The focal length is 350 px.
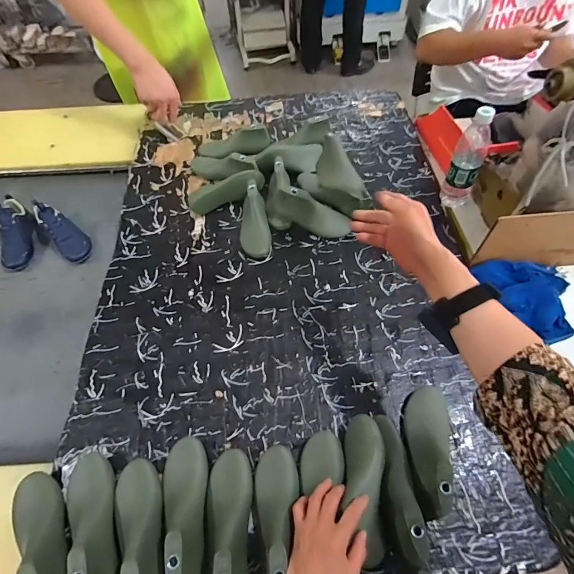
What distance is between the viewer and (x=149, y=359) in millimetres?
660

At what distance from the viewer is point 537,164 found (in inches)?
26.16

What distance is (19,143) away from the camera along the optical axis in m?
1.095

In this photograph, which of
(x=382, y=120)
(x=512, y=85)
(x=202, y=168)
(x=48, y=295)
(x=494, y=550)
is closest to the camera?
(x=494, y=550)

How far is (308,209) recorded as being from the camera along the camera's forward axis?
0.770m

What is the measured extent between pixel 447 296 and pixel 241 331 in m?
0.403

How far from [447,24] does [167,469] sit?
1.446m

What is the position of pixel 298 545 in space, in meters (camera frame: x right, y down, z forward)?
(0.015, 0.324, 0.432)

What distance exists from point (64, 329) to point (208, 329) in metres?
0.353

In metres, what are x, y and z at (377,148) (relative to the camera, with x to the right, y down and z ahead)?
(0.257, -0.394, 0.977)

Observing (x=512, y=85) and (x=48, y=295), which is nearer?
(x=48, y=295)

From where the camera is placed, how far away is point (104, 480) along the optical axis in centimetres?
53.7

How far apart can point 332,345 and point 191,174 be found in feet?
1.973

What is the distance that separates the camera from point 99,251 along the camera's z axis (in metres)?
0.895

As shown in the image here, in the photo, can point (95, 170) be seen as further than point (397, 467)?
Yes

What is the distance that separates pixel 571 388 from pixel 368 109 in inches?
38.76

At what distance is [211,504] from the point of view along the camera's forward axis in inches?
20.12

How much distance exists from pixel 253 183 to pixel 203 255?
0.667 ft

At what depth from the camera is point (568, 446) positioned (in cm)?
27.4

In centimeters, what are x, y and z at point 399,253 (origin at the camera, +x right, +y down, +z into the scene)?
(15.1, -4.4, 46.1)

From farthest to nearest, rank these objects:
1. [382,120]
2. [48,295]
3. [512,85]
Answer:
1. [512,85]
2. [382,120]
3. [48,295]

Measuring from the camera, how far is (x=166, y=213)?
2.848 feet

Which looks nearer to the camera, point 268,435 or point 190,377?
point 268,435
